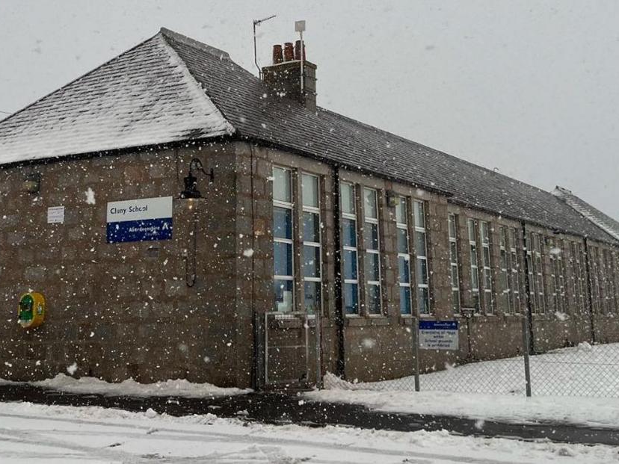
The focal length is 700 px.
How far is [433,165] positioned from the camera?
25257 mm

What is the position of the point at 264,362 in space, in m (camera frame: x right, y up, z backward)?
(-0.85, -2.45, -13.11)

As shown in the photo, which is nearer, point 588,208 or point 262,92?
point 262,92

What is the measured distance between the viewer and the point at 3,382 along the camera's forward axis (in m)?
14.7

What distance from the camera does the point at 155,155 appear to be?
46.1 ft

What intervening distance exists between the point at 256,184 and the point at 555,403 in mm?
6632

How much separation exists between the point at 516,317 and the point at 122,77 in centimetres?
1594

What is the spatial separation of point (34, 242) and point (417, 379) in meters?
8.83

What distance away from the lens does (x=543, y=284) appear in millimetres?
28333

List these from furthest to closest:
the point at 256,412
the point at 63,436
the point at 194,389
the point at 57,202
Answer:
1. the point at 57,202
2. the point at 194,389
3. the point at 256,412
4. the point at 63,436

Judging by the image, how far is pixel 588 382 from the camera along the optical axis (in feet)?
52.2

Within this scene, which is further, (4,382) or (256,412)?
(4,382)

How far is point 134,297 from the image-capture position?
45.3ft

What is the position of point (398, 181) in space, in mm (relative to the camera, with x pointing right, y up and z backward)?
(2346, 1320, -18533)

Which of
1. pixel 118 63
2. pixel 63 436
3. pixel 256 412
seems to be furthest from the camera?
pixel 118 63

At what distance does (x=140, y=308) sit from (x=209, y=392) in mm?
2426

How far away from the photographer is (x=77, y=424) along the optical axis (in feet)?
30.4

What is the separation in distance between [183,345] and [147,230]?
2469 millimetres

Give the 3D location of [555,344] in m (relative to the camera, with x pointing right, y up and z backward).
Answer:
(9.81, -4.51, -28.41)

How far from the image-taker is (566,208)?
125ft

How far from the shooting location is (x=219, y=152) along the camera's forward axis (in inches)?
535

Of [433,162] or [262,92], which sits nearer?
[262,92]

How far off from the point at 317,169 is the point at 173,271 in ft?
13.6
